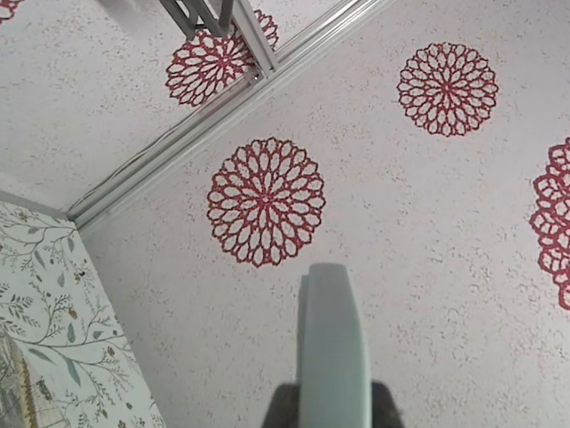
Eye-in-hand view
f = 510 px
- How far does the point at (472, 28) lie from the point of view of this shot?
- 0.831 meters.
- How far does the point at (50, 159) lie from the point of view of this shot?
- 0.795 meters.
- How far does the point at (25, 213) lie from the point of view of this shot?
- 0.753 meters.
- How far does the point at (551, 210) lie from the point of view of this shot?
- 0.756 meters.
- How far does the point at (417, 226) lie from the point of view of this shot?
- 0.804 meters.
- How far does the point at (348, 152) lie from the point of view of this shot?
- 0.853 meters.
